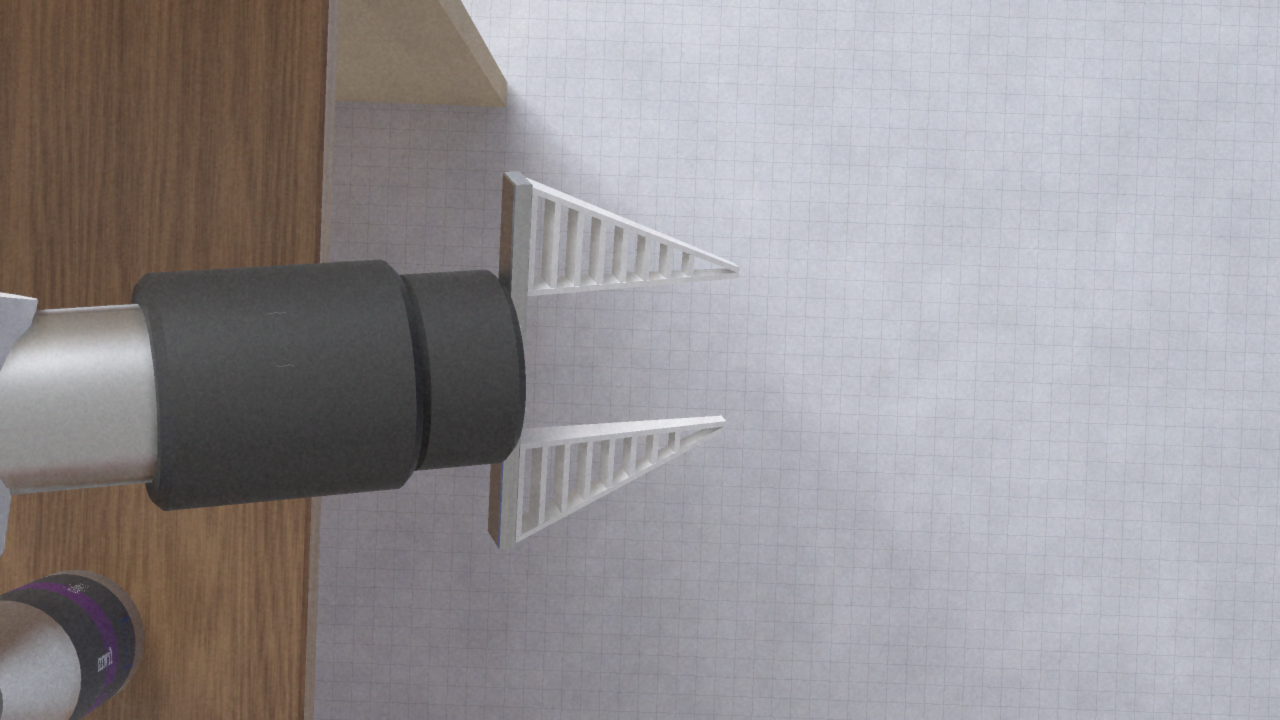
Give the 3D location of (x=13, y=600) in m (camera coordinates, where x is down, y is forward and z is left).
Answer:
(0.083, 0.750, 0.216)

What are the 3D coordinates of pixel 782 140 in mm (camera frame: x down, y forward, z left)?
(-174, 1724, -113)

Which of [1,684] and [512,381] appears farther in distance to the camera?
[1,684]

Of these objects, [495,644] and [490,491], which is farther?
[495,644]

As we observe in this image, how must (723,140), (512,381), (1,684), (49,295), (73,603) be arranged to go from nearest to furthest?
(512,381), (1,684), (73,603), (49,295), (723,140)

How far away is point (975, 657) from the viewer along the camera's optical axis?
5.676 ft

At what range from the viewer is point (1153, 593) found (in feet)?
5.672

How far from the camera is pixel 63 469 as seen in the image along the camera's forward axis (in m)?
0.627

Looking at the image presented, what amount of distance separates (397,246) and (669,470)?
0.916ft

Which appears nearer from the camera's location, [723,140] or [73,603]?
[73,603]

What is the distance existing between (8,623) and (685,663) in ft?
3.432

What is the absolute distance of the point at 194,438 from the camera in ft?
2.047

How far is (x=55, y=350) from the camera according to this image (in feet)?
2.041

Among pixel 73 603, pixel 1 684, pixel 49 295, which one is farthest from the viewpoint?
pixel 49 295

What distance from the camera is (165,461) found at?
24.67 inches

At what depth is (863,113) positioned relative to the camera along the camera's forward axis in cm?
172.4

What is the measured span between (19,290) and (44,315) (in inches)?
8.62

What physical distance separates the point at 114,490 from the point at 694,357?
919 millimetres

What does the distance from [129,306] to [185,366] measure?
39 mm

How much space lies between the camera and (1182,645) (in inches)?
68.09

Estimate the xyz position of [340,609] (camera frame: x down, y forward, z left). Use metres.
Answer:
(0.198, 1.731, 0.238)

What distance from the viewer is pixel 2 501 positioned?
62.6 centimetres

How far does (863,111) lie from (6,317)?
1.180m
